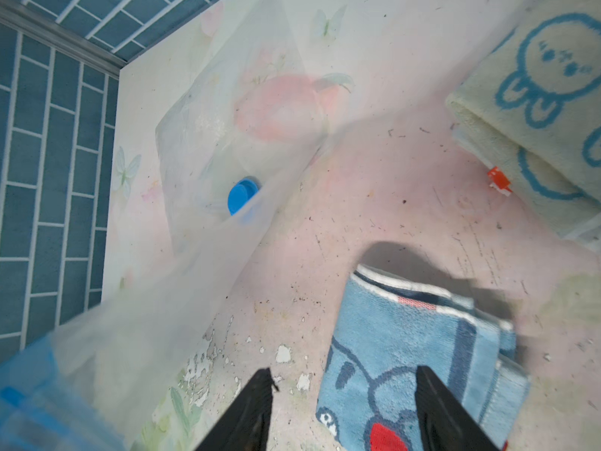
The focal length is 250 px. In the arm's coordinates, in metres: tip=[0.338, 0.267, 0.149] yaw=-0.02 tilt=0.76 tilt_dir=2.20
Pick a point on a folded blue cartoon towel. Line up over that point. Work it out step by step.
Folded blue cartoon towel: at (413, 351)
Spot straight below the gripper: (411, 324)
Error right in the image ≈ -0.001 m
Error up in the image ≈ -0.020 m
Image right, in the arm's axes = (cos(yaw), sin(yaw)) = (cos(-0.02), sin(-0.02)) = (1.000, -0.020)
Image up, in the arm's axes = (-sin(yaw), cos(yaw)) = (0.020, 1.000)
Move = error right * image right + error up * image up = -0.001 * (1.000, -0.020) + (-0.020) * (0.020, 1.000) = (-0.001, -0.020) m
New position = tip + move = (0.338, 0.267) + (-0.001, -0.020) = (0.337, 0.247) m
Distance to move = sqrt((-0.001)^2 + (-0.020)^2) = 0.02002 m
Lined up already (within 0.02 m)? 0.02002 >= 0.02, so no
